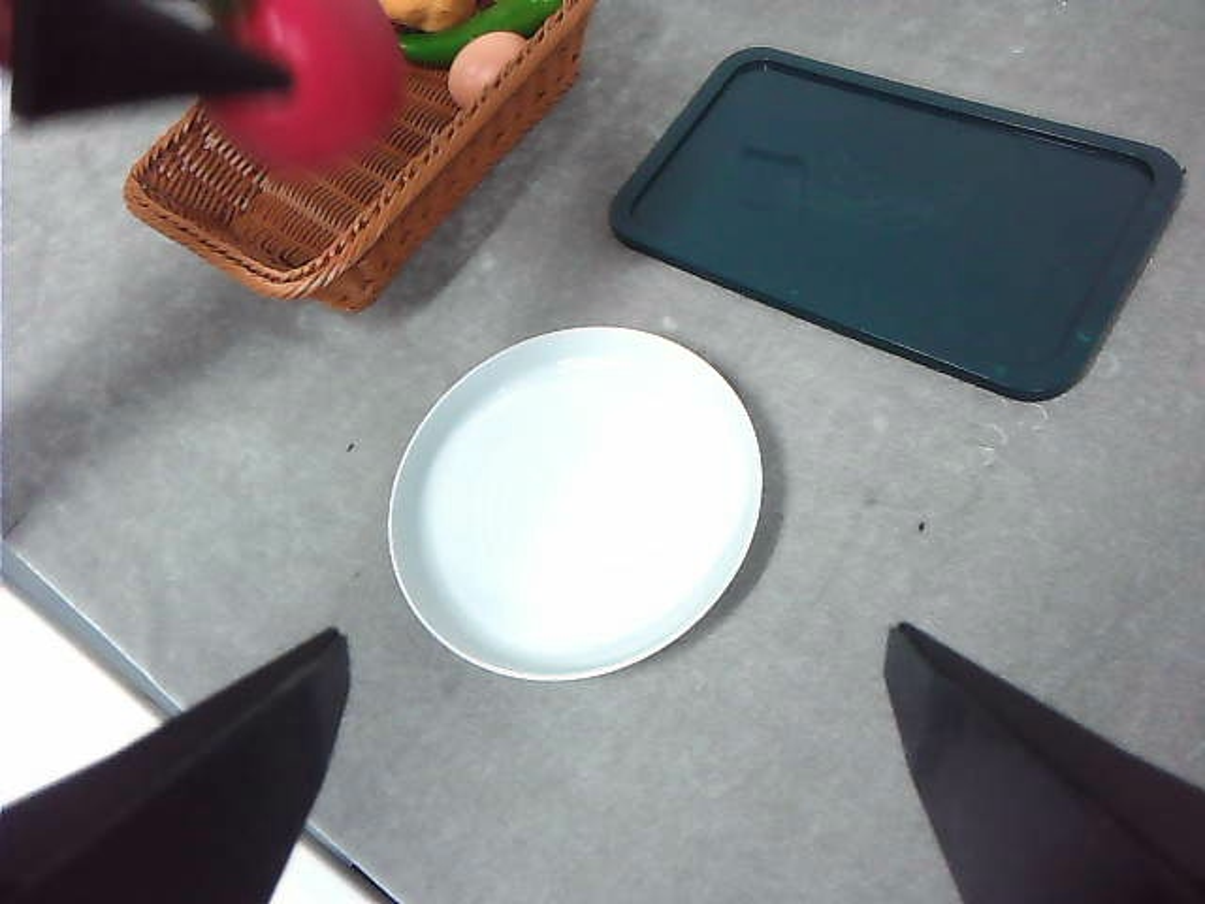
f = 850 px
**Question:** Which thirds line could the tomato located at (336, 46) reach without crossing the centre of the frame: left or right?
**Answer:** Left

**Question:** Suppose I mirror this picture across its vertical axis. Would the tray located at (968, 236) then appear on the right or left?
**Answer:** Left

